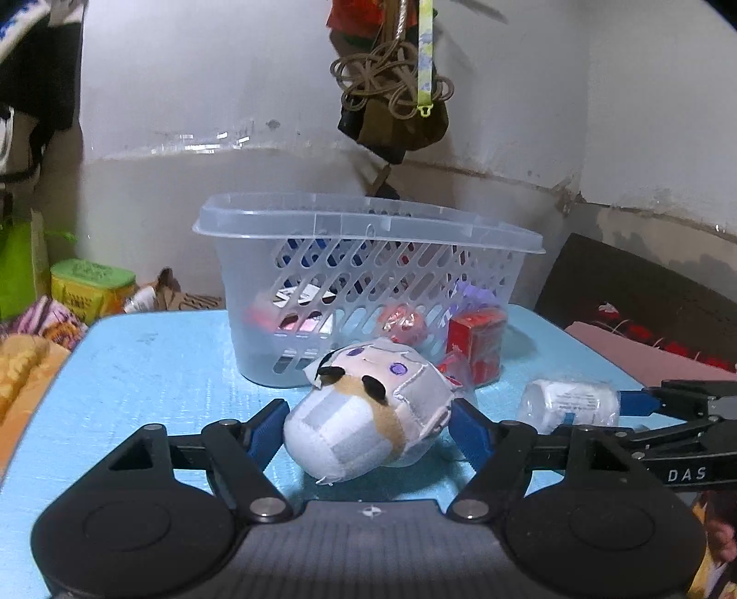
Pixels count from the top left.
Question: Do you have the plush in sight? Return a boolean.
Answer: True

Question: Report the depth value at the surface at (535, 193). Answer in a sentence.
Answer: The estimated depth of the surface at (535, 193) from the camera is 111.5 centimeters.

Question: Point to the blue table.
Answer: (152, 369)

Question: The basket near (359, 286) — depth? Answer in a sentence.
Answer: Along the camera's viewing axis, the basket near (359, 286) is 22.4 centimeters out.

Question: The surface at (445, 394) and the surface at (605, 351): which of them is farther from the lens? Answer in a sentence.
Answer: Of the surface at (445, 394) and the surface at (605, 351), the one sitting further away is the surface at (605, 351).

